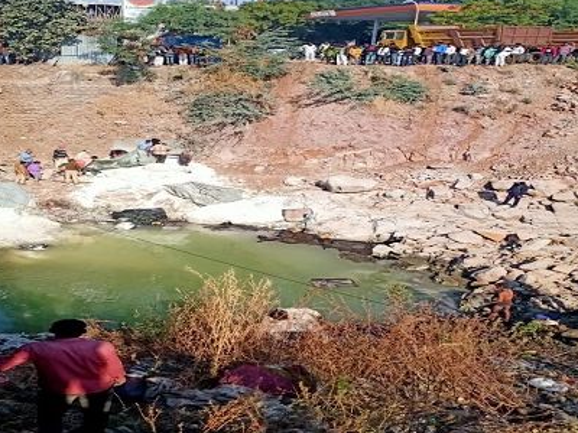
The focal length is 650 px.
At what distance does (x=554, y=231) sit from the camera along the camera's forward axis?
13896 millimetres

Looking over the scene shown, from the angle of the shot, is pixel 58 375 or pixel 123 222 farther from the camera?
pixel 123 222

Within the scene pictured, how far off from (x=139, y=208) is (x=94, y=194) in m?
1.34

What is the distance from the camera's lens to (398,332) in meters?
7.08

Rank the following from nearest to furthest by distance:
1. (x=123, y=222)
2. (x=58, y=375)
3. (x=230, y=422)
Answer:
(x=58, y=375)
(x=230, y=422)
(x=123, y=222)

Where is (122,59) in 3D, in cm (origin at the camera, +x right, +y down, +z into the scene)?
(-551, -518, 2085)

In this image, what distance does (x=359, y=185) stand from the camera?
1645 cm

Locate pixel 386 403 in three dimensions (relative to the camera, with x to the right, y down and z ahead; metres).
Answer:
(0.86, 1.66, 5.83)

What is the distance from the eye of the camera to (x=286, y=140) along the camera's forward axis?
19.0 meters

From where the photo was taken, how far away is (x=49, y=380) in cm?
398

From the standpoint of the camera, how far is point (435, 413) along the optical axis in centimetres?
583

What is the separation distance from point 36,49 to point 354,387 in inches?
803

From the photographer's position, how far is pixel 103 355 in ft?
13.3

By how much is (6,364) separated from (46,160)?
1493cm

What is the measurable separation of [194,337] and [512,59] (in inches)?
790

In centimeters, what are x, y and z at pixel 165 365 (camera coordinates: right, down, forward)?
(-131, 159, 680)

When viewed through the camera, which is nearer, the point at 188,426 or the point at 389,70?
the point at 188,426

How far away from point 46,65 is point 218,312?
16.9m

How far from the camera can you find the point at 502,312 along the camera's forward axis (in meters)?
9.73

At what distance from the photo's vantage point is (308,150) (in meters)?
18.6

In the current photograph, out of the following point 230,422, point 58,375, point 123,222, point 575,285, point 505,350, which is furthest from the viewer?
point 123,222

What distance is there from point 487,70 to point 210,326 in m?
17.9

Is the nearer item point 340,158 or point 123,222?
point 123,222
